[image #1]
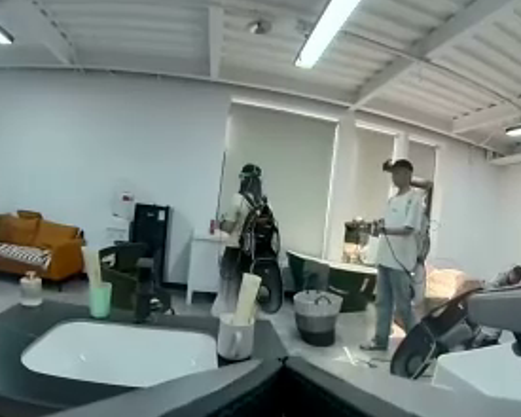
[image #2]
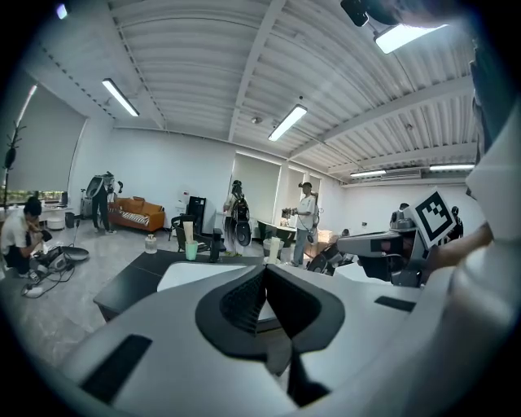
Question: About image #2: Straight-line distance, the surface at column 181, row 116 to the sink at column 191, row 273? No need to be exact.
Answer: 3.4 m.

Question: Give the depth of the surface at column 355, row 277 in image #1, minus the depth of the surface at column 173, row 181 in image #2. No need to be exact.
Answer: 0.7 m.

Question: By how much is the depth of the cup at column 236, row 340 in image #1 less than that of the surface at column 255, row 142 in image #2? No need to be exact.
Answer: 2.7 m.

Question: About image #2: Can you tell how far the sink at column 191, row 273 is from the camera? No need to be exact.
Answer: 0.5 m.

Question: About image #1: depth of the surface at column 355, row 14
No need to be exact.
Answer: 2.1 m.

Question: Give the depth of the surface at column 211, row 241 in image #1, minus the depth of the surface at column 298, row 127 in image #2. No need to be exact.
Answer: 0.7 m.

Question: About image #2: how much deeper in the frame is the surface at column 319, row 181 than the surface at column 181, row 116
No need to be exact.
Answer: 2.3 m.

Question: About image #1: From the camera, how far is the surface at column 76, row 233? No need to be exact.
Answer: 3.1 m.

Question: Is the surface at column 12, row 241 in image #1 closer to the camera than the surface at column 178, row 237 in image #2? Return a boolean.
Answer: False

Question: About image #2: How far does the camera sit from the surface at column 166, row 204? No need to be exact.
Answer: 2.7 m.

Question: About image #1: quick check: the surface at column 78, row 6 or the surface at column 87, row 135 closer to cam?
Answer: The surface at column 78, row 6.

